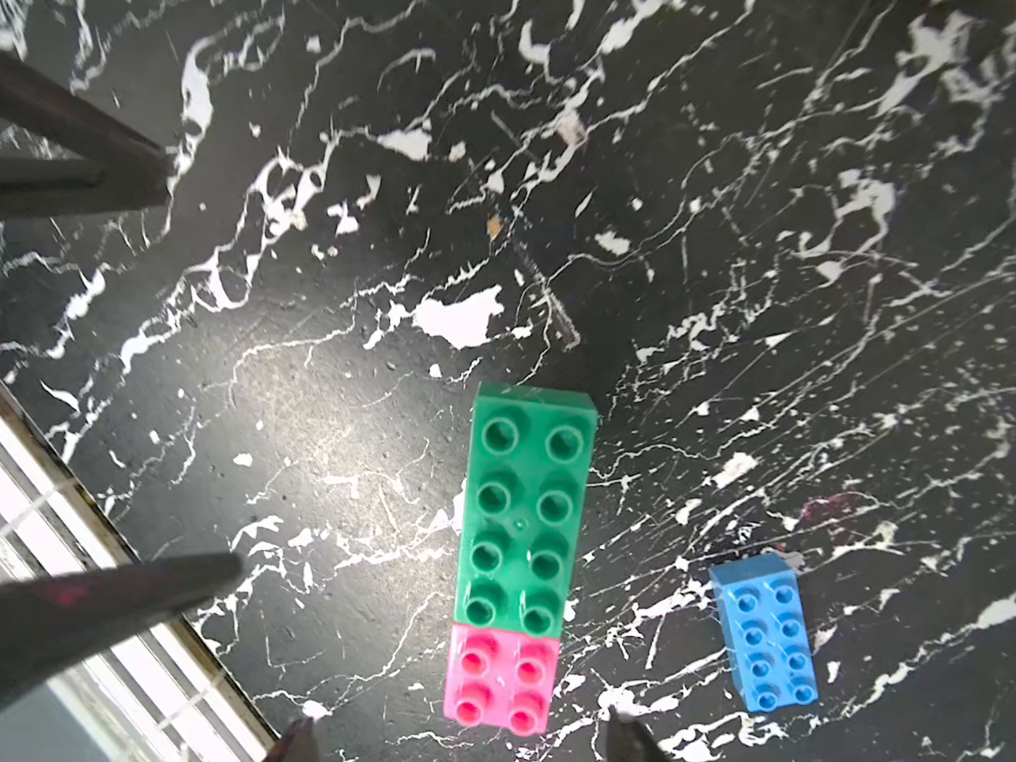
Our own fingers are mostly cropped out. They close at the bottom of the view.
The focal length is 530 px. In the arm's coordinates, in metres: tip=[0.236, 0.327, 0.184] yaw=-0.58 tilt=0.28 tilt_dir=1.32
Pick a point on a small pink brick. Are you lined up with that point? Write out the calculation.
Small pink brick: pixel (501, 666)
Spot straight below the gripper: (489, 600)
Error right in the picture ~ 0.004 m
Error up in the picture ~ -0.021 m
Picture right, in the arm's axes = (cos(yaw), sin(yaw)) = (cos(-0.58), sin(-0.58)) = (0.836, -0.548)
Picture up, in the arm's axes = (-sin(yaw), cos(yaw)) = (0.548, 0.836)
Move = error right * picture right + error up * picture up = 0.004 * (0.836, -0.548) + (-0.021) * (0.548, 0.836) = (-0.008, -0.020) m
Target = tip + move = (0.236, 0.327) + (-0.008, -0.020) = (0.228, 0.307) m
Distance to move = sqrt((-0.008)**2 + (-0.020)**2) = 0.022 m
Lined up (within 0.02 m)? 0.022 >= 0.02, so no
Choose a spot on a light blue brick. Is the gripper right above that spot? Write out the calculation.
Light blue brick: pixel (754, 584)
Spot straight below the gripper: (489, 600)
Error right in the picture ~ 0.116 m
Error up in the picture ~ -0.037 m (measured in the arm's xy plane; from this camera angle, the point appears above the landing spot)
Picture right, in the arm's axes = (cos(yaw), sin(yaw)) = (cos(-0.58), sin(-0.58)) = (0.836, -0.548)
Picture up, in the arm's axes = (-sin(yaw), cos(yaw)) = (0.548, 0.836)
Move = error right * picture right + error up * picture up = 0.116 * (0.836, -0.548) + (-0.037) * (0.548, 0.836) = (0.077, -0.095) m
Target = tip + move = (0.236, 0.327) + (0.077, -0.095) = (0.313, 0.232) m
Distance to move = sqrt(0.077**2 + (-0.095)**2) = 0.122 m
Lined up (within 0.02 m)? 0.122 >= 0.02, so no
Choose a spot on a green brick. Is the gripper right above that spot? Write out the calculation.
Green brick: pixel (533, 426)
Spot straight below the gripper: (489, 600)
Error right in the picture ~ 0.011 m
Error up in the picture ~ 0.047 m
Picture right, in the arm's axes = (cos(yaw), sin(yaw)) = (cos(-0.58), sin(-0.58)) = (0.836, -0.548)
Picture up, in the arm's axes = (-sin(yaw), cos(yaw)) = (0.548, 0.836)
Move = error right * picture right + error up * picture up = 0.011 * (0.836, -0.548) + 0.047 * (0.548, 0.836) = (0.035, 0.033) m
Target = tip + move = (0.236, 0.327) + (0.035, 0.033) = (0.271, 0.360) m
Distance to move = sqrt(0.035**2 + 0.033**2) = 0.048 m
Lined up (within 0.02 m)? 0.048 >= 0.02, so no
